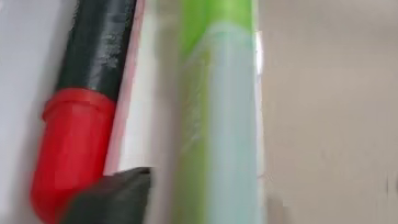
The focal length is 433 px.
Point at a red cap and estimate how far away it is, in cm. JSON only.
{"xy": [72, 148], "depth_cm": 10.5}
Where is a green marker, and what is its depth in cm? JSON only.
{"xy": [215, 165], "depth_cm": 10.7}
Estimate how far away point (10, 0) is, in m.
0.13
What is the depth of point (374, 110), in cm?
16.0
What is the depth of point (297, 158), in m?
0.14
